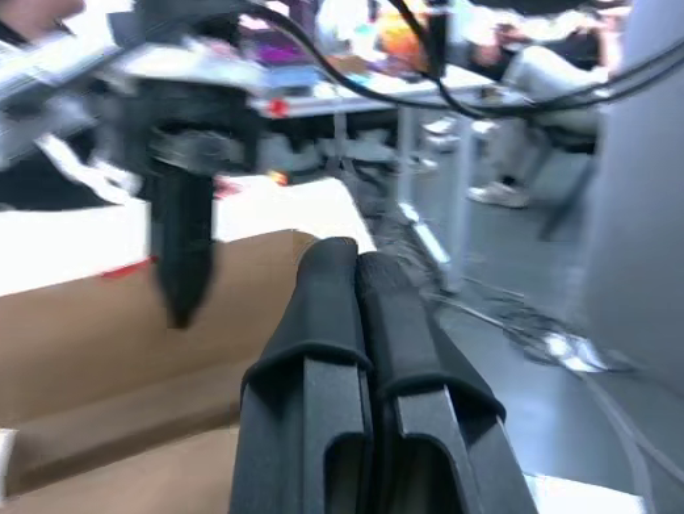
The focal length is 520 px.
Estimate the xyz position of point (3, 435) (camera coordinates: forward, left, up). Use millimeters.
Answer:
(268, 184, -97)

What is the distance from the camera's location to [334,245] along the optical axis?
9.6cm

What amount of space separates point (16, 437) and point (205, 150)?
19.2 centimetres

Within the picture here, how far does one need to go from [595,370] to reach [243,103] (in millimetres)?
1341

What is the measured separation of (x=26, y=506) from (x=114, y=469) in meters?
0.06

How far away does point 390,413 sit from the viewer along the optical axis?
0.205 feet

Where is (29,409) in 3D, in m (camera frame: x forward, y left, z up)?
(0.271, 0.171, -0.083)

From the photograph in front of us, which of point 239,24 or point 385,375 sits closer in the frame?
point 385,375

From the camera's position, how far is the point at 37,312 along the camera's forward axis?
9.78 inches

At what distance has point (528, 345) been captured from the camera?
4.635ft

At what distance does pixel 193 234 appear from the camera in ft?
0.81

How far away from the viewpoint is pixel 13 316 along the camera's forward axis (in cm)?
24.4

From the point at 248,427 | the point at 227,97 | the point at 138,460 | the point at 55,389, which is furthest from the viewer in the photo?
the point at 55,389

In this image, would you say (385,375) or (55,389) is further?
(55,389)

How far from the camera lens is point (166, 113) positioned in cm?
20.2

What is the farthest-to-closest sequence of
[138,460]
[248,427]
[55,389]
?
[55,389]
[138,460]
[248,427]

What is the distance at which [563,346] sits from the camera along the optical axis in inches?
55.14

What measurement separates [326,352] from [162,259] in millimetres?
207

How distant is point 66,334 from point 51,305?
0.061 feet

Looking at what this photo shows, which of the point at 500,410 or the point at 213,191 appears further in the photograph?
the point at 213,191

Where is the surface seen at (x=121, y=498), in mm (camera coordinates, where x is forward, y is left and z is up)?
(147, 65, -71)

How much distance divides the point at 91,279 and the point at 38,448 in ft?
0.33

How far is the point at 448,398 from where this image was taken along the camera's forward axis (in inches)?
2.48
